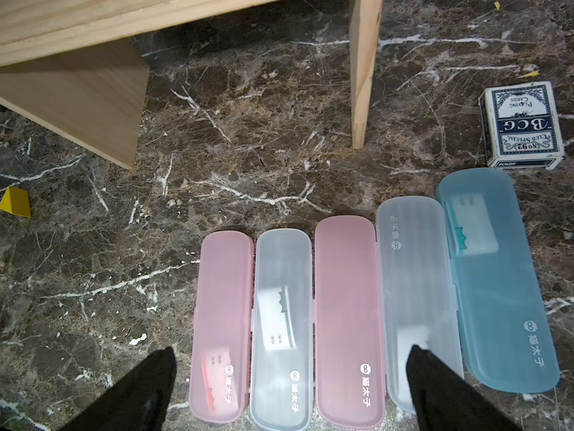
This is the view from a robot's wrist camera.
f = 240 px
Q: depth from camera for point column 572, row 257
A: 258 mm
Q: Report the depth value at point column 62, row 43.
A: 199 mm
Q: Find out if point column 37, row 135 is farther than 1000 mm from the camera
(Y/N)
A: N
Q: Nearer to camera: point column 23, row 239, or point column 469, row 142?
A: point column 469, row 142
